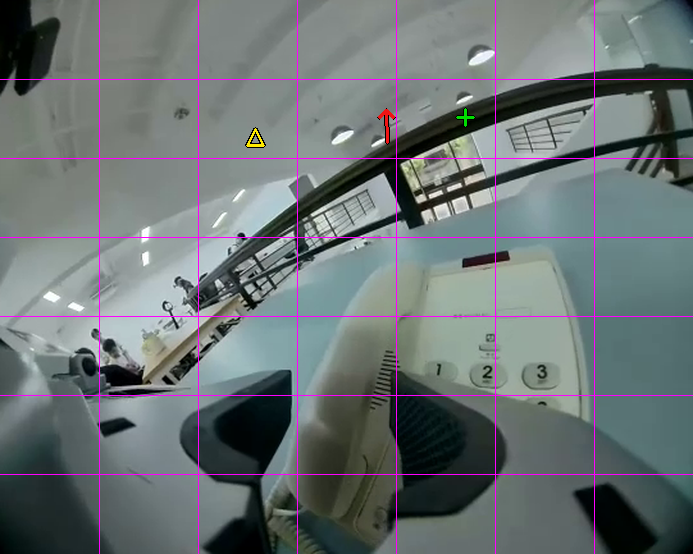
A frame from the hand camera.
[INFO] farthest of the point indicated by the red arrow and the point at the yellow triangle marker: the point indicated by the red arrow
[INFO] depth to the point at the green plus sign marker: 0.40 meters
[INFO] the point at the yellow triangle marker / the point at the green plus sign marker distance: 4.74 meters
